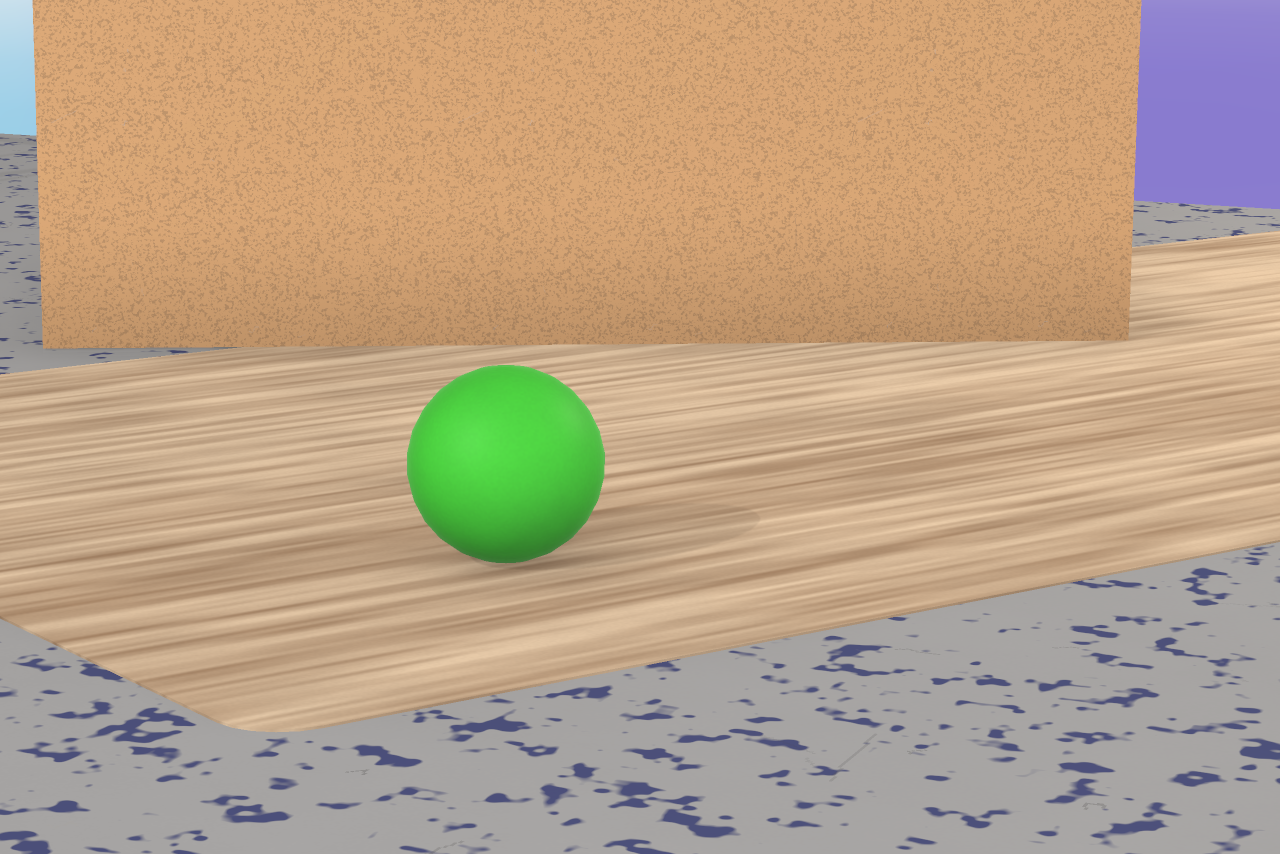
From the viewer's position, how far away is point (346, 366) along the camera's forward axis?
0.853 meters

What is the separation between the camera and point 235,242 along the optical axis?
87.5 centimetres

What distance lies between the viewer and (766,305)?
2.923ft

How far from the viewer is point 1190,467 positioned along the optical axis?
0.737m

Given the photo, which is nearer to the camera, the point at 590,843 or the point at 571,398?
the point at 590,843

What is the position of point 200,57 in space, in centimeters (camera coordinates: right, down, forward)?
(-11.8, -9.9, 86.4)

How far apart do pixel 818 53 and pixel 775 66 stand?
0.012 meters

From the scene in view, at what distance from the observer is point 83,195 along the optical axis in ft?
2.852

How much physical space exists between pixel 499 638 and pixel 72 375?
0.284 meters

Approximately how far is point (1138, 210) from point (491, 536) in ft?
1.951

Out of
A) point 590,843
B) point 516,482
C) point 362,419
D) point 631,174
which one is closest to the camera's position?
point 590,843

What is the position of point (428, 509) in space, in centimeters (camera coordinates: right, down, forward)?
(-4.1, 1.6, 63.2)

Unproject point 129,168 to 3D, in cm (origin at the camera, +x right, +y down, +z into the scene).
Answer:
(-13.8, -7.0, 86.9)

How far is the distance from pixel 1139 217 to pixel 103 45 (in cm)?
43.7

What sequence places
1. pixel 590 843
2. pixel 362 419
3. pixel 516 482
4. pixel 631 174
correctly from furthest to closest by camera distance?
pixel 631 174 → pixel 362 419 → pixel 516 482 → pixel 590 843

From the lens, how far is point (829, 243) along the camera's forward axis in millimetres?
889

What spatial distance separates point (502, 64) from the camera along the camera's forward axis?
872 millimetres

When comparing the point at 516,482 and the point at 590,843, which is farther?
the point at 516,482

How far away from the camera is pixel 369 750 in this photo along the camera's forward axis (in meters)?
0.521

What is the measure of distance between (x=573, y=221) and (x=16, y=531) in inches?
10.01

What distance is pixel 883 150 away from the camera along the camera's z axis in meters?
0.885

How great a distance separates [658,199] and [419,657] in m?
0.328

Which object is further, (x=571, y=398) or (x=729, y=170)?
(x=729, y=170)
